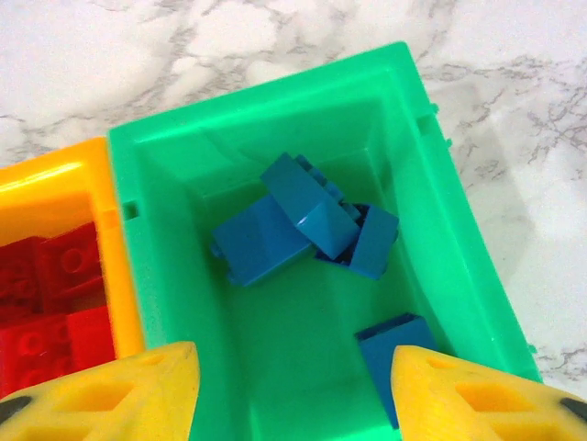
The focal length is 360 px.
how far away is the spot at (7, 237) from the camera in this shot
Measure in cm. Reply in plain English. Roughly 18.3 centimeters from the viewpoint.
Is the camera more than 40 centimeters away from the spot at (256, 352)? no
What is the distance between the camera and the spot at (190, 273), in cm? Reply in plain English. Somewhere near 15.7 centimeters.
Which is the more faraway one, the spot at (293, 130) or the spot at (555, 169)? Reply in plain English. That's the spot at (555, 169).
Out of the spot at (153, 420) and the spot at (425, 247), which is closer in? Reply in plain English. It's the spot at (153, 420).
